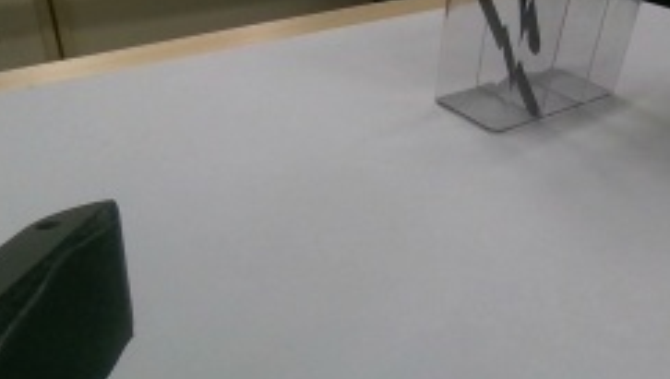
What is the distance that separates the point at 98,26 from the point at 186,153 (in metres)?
1.290

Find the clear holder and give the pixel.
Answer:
(541, 40)

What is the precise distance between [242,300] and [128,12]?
1.427m

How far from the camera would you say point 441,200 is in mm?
302

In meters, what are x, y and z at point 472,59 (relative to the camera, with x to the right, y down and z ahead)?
(0.084, -0.079, 0.363)

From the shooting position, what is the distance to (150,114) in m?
0.370

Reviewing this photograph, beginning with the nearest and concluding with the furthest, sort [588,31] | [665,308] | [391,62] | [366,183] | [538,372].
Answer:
[538,372] < [665,308] < [366,183] < [588,31] < [391,62]

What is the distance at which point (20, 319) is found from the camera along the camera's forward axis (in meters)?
0.064

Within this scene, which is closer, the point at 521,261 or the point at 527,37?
the point at 521,261

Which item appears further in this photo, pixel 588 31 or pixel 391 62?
pixel 391 62

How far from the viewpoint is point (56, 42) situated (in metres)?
1.418

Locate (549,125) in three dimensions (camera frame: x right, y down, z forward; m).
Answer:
(0.137, -0.041, 0.378)

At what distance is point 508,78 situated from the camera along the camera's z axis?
34.9 cm

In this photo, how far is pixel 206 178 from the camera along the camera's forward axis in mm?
312

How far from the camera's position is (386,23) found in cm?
53.9

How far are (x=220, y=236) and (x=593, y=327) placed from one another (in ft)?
0.527

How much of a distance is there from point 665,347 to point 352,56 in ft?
1.036

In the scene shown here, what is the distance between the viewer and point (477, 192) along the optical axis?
30.9 cm
